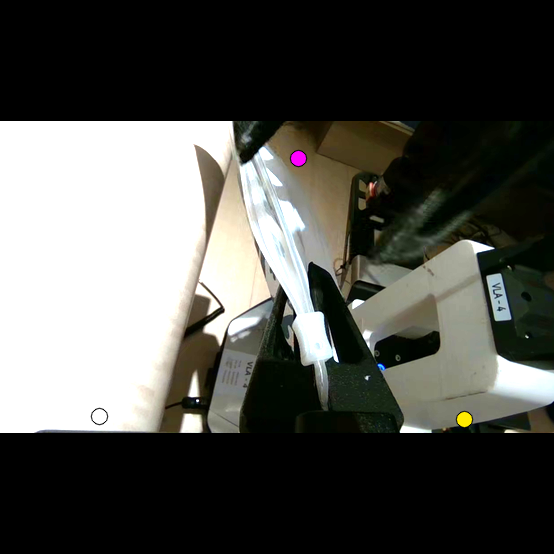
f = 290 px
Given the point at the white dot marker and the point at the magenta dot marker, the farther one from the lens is the point at the magenta dot marker.
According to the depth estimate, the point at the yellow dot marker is 33.3 cm from the camera.
